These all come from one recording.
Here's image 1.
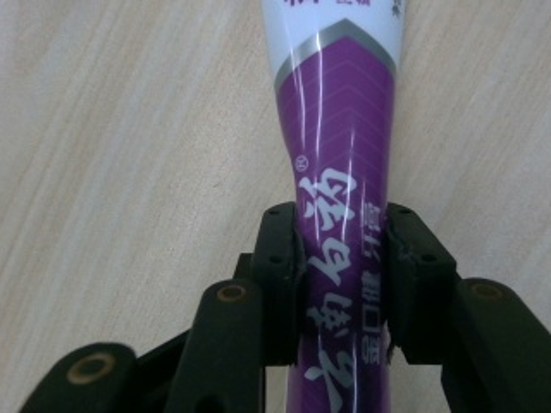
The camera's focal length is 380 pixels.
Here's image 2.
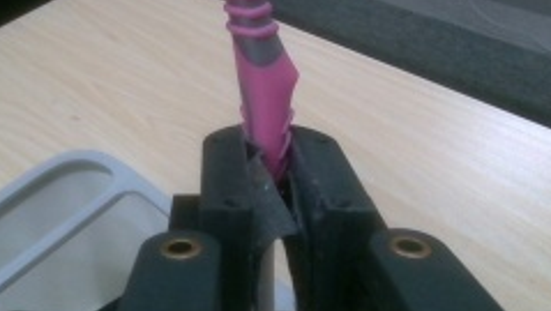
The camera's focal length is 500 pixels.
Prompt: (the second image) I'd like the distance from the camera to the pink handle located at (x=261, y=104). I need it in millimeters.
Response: 94 mm.

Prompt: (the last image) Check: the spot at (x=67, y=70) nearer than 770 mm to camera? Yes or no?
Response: Yes.

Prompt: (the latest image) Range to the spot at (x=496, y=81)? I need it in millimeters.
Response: 1392 mm.

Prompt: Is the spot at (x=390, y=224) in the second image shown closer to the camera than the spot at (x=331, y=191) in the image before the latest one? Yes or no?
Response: No.

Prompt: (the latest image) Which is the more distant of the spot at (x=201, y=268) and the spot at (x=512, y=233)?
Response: The spot at (x=512, y=233).

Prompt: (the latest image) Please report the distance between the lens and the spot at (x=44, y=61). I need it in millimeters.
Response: 441 mm.

